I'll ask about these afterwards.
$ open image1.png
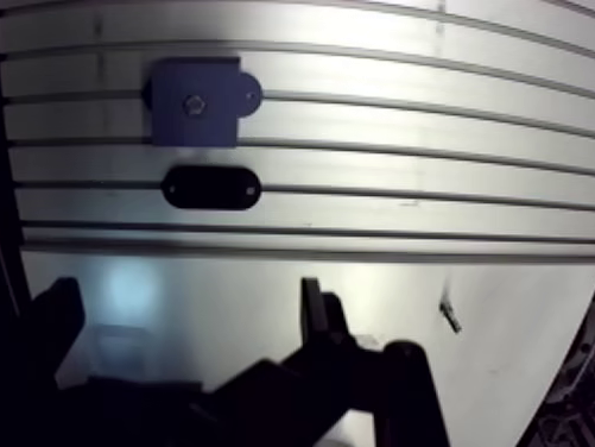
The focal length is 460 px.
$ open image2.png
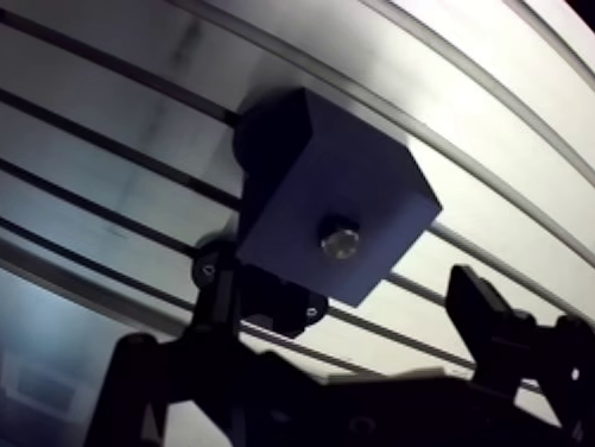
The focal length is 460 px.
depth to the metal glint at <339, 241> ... 8.4 inches
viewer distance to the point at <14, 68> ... 8.9 inches
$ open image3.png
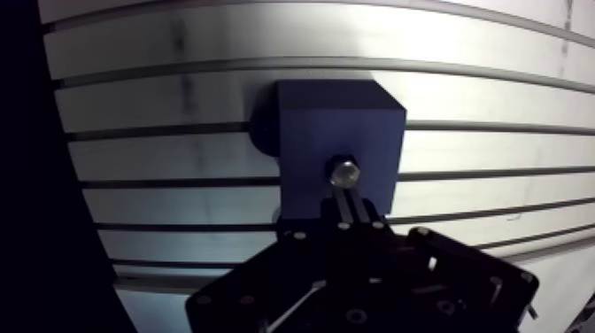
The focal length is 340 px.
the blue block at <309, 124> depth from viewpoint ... 7.5 inches
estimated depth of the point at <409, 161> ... 11.1 inches
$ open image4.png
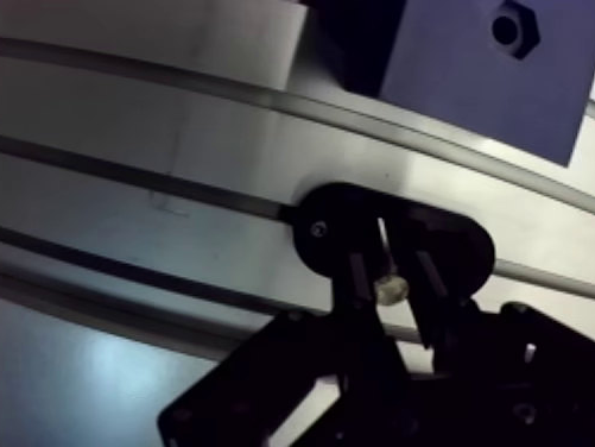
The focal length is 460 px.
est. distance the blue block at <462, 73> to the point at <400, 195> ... 3.6 inches
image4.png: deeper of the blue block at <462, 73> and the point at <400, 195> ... The point at <400, 195>
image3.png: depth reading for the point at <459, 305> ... 3.2 inches
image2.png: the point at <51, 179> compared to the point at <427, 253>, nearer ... The point at <51, 179>
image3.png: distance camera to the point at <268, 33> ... 9.0 inches
